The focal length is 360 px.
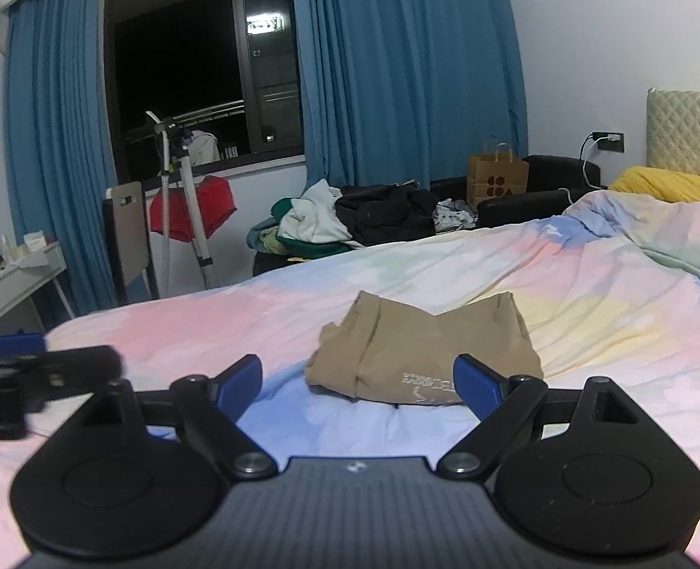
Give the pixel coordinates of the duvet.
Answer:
(592, 284)

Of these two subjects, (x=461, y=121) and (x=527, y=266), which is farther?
(x=461, y=121)

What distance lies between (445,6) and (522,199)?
1.302m

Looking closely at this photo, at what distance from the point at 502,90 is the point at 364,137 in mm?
928

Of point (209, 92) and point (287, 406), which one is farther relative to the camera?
point (209, 92)

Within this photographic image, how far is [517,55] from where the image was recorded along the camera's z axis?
167.2cm

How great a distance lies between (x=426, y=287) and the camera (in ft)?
2.163

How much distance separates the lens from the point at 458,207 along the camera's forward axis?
1739 millimetres

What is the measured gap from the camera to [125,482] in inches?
1.86

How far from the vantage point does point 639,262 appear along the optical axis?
581 millimetres

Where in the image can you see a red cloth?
(216,201)

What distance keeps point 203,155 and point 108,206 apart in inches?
44.14

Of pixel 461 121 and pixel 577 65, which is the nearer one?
pixel 577 65

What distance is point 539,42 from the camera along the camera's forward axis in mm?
1457

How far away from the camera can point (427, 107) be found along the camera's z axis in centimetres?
174.4

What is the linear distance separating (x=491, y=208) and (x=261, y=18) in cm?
165.4

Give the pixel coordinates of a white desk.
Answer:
[11,279]

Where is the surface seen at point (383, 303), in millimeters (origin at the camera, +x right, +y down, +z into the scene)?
(47, 27, 508)

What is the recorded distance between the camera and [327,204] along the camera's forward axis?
1469mm

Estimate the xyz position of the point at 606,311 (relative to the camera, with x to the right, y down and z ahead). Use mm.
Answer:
(409, 45, 466)
